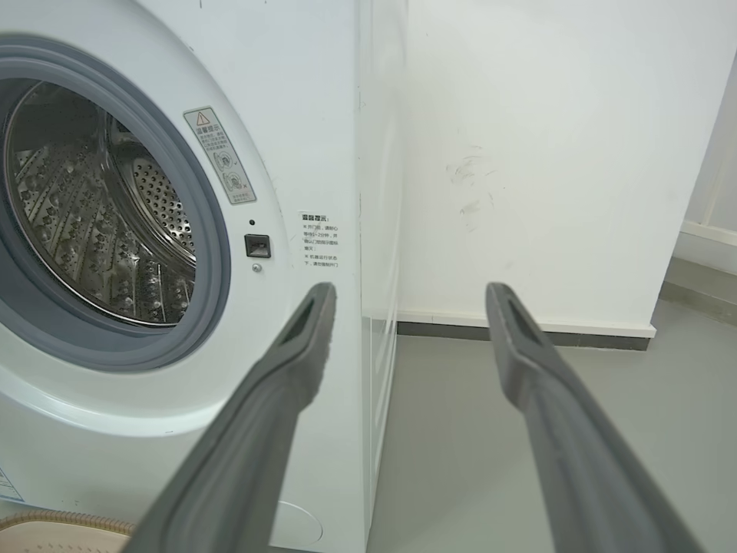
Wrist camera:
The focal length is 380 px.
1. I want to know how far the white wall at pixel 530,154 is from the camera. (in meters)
~0.836 m.
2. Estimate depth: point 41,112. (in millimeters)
~556 mm.
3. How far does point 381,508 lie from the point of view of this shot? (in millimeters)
~628 mm.
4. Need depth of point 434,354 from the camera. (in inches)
~39.4 in.
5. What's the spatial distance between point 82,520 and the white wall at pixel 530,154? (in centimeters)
~99.0 cm.
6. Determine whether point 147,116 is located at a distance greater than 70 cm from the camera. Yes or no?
No.
